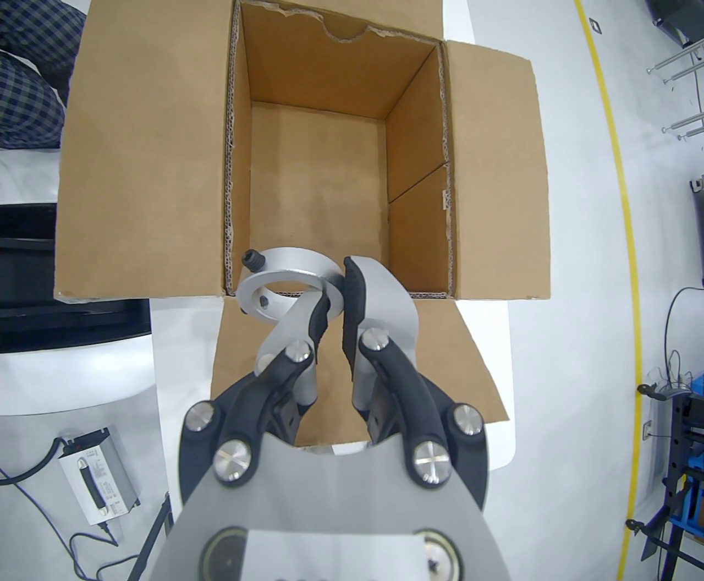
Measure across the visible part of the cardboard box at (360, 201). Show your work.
Actual size ≈ 46.8 cm
Endpoints: (60, 176), (548, 217)
Size in the image = sqrt((548 - 60)^2 + (217 - 176)^2) = 490 px
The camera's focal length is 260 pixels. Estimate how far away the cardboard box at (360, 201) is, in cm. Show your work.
Depth = focal length * actual size / size in the image = 260 * 46.8 / 490 = 24.8 cm
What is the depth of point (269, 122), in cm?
39.1
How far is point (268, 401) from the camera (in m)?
0.073
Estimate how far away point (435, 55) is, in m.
0.293
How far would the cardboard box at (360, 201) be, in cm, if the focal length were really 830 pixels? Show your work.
Depth = focal length * actual size / size in the image = 830 * 46.8 / 490 = 79.3 cm
